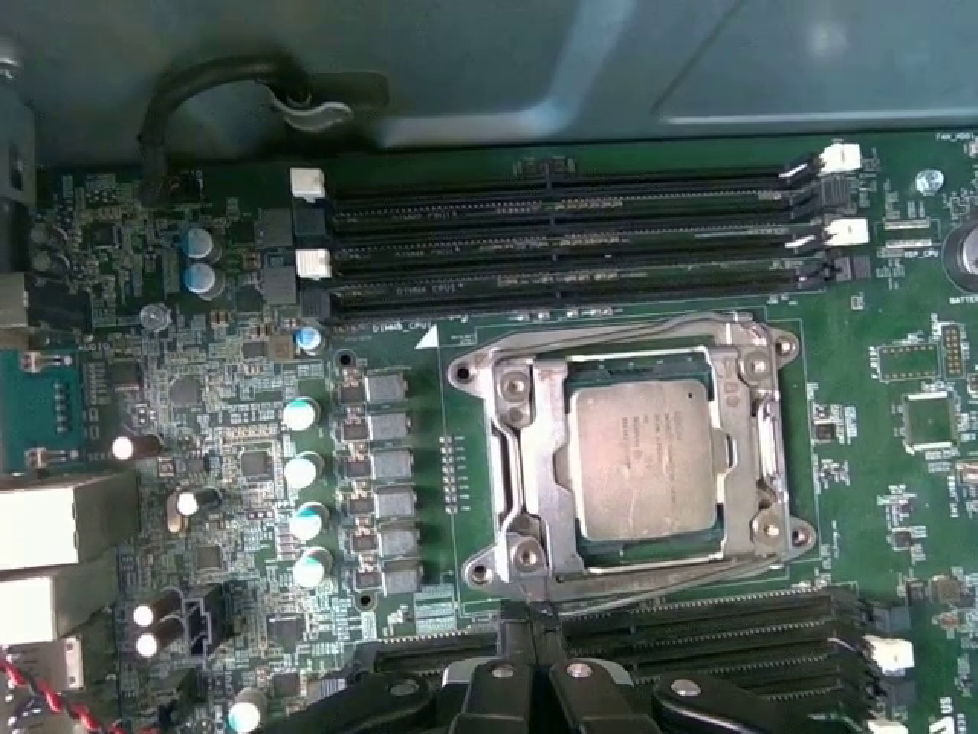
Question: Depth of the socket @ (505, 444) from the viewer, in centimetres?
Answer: about 16 centimetres

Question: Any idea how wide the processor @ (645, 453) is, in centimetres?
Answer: about 4 centimetres

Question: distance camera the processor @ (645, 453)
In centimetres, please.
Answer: about 16 centimetres

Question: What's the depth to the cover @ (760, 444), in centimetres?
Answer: about 17 centimetres

